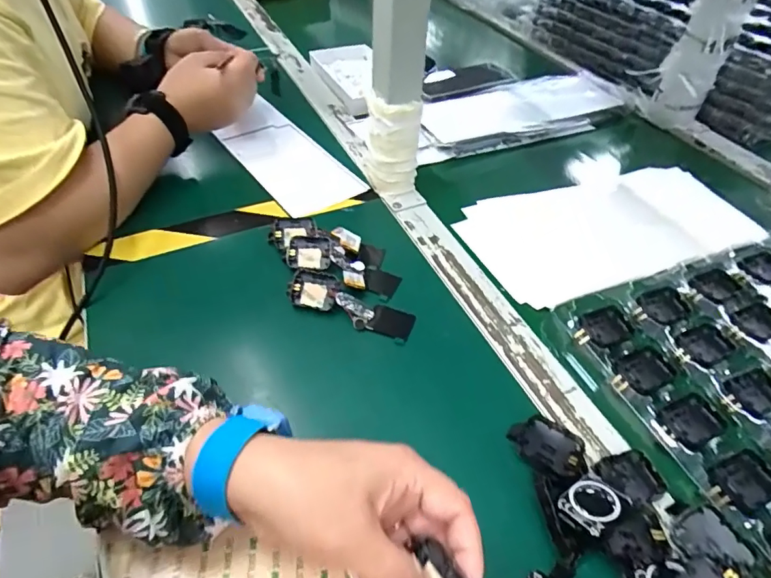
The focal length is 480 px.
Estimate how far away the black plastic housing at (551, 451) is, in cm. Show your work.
Edges: (508, 429), (587, 471)
Actual span: about 6.1 cm
Span in pixels = sqrt((587 - 508)^2 + (471 - 429)^2) = 89 px
Distance = focal length * actual span / span in pixels = 480 * 6.1 / 89 = 32.9 cm
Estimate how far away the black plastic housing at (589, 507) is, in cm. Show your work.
Edges: (569, 487), (615, 521)
Actual span: about 3.6 cm
Span in pixels = sqrt((615 - 569)^2 + (521 - 487)^2) = 57 px
Distance = focal length * actual span / span in pixels = 480 * 3.6 / 57 = 30.3 cm
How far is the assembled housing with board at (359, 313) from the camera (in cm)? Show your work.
Edges: (289, 282), (412, 329)
Actual span: about 11.4 cm
Span in pixels = sqrt((412 - 289)^2 + (329 - 282)^2) = 132 px
Distance = focal length * actual span / span in pixels = 480 * 11.4 / 132 = 41.5 cm
